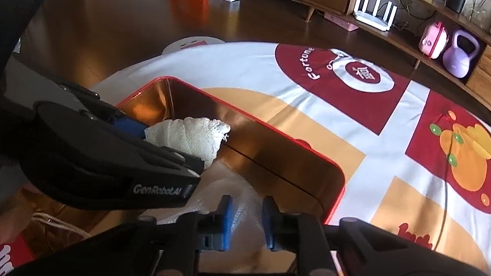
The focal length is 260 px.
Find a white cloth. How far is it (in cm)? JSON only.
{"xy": [199, 136], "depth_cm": 18.7}
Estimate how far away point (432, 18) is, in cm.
118.4
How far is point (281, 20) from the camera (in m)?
1.600
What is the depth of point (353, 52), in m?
1.392
